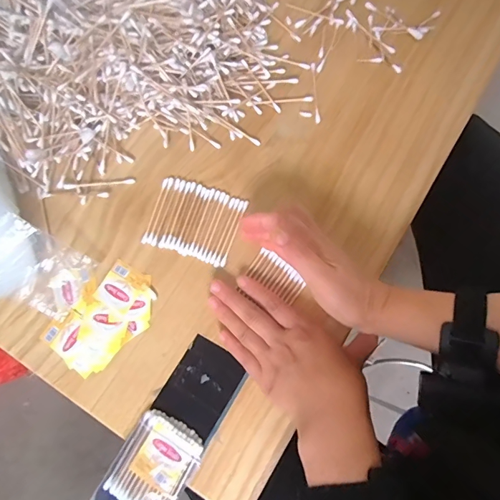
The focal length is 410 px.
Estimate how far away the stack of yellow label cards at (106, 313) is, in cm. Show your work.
Edge pixels: (60, 358), (148, 276)
Real size ≈ 11.4 cm
Apparent size = sqrt((148 - 60)^2 + (358 - 276)^2) = 120 px
Distance from the camera = focal length * real size / apparent size = 410 * 11.4 / 120 = 39.0 cm
